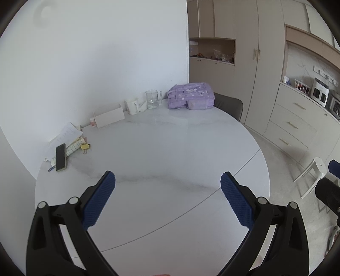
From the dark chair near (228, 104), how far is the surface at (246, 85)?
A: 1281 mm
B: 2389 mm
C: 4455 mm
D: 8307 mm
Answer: A
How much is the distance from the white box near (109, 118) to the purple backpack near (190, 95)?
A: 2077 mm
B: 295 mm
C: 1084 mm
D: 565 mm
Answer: D
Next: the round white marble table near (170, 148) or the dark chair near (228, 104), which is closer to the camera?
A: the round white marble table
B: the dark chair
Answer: A
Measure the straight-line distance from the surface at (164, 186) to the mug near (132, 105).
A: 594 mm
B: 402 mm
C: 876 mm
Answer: A
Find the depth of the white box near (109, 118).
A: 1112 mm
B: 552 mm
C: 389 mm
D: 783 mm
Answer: D
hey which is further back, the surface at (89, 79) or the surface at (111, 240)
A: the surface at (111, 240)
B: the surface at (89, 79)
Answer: B
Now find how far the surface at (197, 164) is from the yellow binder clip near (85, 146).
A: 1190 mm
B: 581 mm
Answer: B
